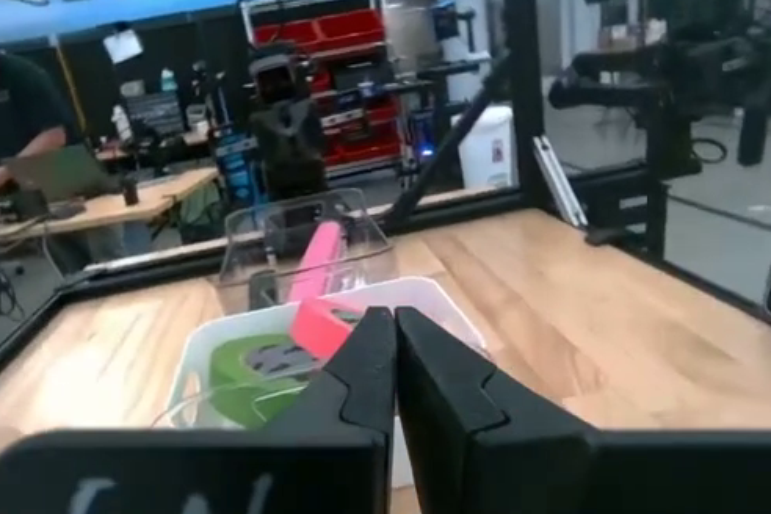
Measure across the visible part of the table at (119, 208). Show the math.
Real span ≈ 79.7 cm
Endpoints: (11, 240), (208, 182)
Apparent span = √((208 − 11)² + (240 − 182)²) = 205 px
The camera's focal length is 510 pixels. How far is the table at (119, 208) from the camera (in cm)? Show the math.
Depth = focal length × real span / apparent span = 510 × 79.7 / 205 = 198.3 cm
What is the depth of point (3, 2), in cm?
413.8
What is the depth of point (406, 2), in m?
4.563
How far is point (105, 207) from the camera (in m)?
2.001
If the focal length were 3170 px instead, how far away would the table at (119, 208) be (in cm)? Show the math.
Depth = focal length × real span / apparent span = 3170 × 79.7 / 205 = 1232.4 cm
